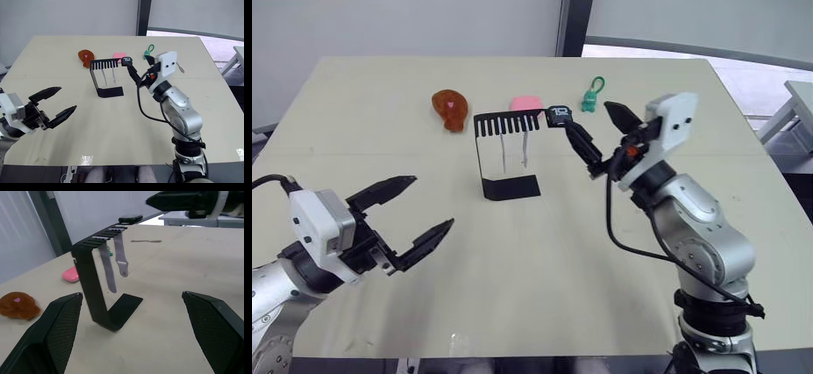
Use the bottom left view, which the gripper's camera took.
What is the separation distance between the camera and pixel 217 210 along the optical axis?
0.233 metres

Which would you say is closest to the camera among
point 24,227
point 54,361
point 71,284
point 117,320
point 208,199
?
point 54,361

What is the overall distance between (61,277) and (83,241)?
13.09 inches

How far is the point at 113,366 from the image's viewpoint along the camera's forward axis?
0.774ft

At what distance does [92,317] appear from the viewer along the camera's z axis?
0.974 ft

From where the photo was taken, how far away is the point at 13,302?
0.362 m

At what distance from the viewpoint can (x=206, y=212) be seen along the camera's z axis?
0.781 feet

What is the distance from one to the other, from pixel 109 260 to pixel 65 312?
0.179 meters

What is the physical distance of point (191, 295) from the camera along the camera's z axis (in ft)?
0.290

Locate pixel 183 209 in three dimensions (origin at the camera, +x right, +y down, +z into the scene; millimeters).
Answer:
(104, -120, 240)

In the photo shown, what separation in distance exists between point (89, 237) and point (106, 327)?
17.8 cm

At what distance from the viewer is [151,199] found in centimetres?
24.1

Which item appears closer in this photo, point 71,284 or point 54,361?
point 54,361

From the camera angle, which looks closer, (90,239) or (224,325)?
(224,325)

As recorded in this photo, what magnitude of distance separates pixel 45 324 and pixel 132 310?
0.275 meters

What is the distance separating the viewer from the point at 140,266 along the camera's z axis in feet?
1.587

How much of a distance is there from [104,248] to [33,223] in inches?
30.31

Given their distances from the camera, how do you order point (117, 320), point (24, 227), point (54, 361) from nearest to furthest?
point (54, 361) → point (117, 320) → point (24, 227)

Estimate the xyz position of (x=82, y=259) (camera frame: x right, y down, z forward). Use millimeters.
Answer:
(-55, -34, 219)

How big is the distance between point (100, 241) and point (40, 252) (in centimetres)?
78.0

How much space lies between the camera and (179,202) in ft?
0.763

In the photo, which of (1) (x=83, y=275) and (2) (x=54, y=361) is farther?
(1) (x=83, y=275)

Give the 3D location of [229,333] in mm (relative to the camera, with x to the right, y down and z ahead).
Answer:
(45, 21, 60)
